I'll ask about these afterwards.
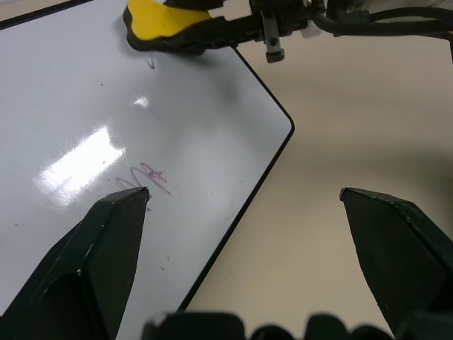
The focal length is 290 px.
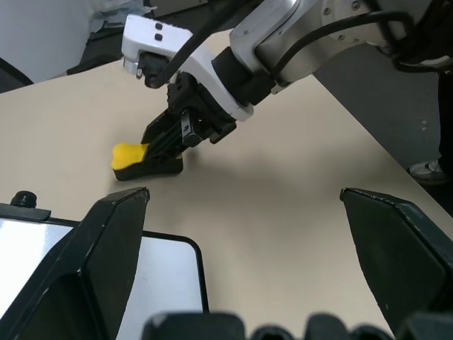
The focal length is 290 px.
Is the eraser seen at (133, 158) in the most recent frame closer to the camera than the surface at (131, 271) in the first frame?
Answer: Nope.
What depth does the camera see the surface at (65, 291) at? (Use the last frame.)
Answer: 0.057 m.
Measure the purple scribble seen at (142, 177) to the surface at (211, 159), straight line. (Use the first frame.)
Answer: 0.058 m.
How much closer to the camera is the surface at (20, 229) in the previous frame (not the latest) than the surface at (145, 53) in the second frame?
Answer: 0.082 m.
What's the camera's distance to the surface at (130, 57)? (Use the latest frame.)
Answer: 0.218 m.
